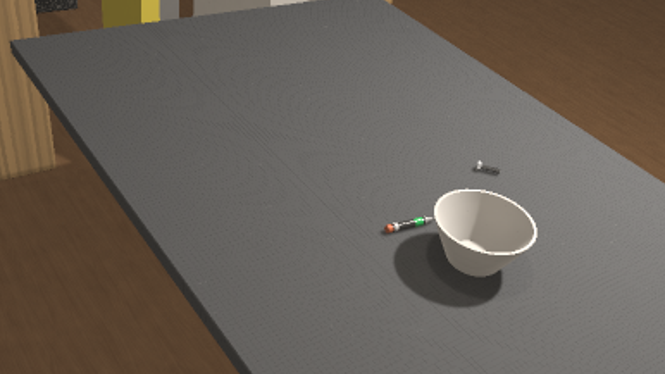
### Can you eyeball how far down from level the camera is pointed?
35°

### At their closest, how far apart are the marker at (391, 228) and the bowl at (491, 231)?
43 mm

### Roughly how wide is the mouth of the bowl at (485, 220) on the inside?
148 mm

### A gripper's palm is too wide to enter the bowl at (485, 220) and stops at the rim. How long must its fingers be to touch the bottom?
73 mm

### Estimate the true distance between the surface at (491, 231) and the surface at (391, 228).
160 mm

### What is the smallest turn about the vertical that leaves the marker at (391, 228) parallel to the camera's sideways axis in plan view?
27°

